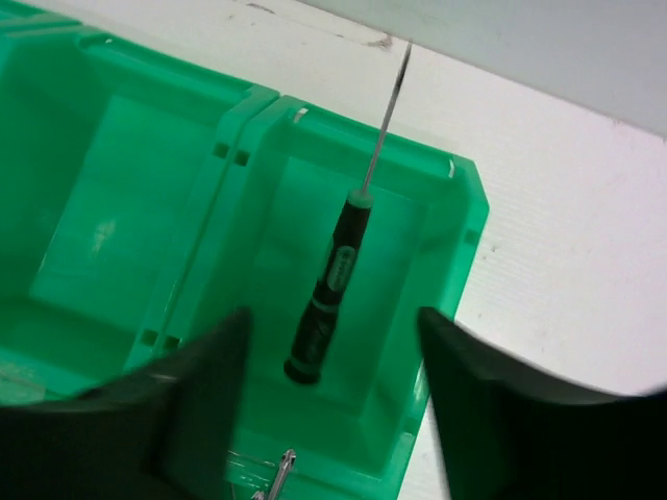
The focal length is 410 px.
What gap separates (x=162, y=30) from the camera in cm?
26.8

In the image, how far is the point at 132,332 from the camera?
24.7cm

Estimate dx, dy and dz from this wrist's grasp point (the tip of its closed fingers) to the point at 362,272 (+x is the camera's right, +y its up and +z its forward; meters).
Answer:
(0.017, 0.011, 0.109)

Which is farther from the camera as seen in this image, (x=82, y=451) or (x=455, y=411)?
(x=455, y=411)

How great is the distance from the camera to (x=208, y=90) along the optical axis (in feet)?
0.737

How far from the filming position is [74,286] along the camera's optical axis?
248mm

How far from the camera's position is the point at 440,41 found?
269 millimetres

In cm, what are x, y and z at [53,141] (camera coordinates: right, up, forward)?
(-15.8, 6.2, 22.5)

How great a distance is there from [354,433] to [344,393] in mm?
35

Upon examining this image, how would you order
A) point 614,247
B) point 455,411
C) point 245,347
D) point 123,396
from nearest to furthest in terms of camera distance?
1. point 123,396
2. point 455,411
3. point 245,347
4. point 614,247

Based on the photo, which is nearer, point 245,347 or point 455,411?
point 455,411

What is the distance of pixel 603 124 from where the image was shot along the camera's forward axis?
280 mm

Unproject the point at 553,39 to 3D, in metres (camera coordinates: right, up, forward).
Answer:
(0.125, 0.124, 0.235)

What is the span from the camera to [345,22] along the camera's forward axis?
0.909 ft

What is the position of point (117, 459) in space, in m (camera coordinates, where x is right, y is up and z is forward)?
(-0.033, -0.031, 0.060)

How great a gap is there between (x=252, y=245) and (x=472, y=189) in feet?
0.409

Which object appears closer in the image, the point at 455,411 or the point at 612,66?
the point at 455,411

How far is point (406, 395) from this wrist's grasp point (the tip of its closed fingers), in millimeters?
62

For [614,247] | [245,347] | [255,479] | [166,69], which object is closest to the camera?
[245,347]

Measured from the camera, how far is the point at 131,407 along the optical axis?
66 millimetres

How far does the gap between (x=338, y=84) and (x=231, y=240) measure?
0.142m

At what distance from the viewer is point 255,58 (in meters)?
0.271

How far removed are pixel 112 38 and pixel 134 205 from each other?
96 mm

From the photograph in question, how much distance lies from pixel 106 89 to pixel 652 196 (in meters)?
0.363

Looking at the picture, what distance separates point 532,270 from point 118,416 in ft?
0.854

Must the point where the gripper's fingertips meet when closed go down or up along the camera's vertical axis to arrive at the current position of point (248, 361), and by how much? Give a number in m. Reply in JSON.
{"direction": "down", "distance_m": 0.043}

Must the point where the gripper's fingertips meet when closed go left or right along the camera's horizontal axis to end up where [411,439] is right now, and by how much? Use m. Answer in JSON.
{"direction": "right", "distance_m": 0.034}
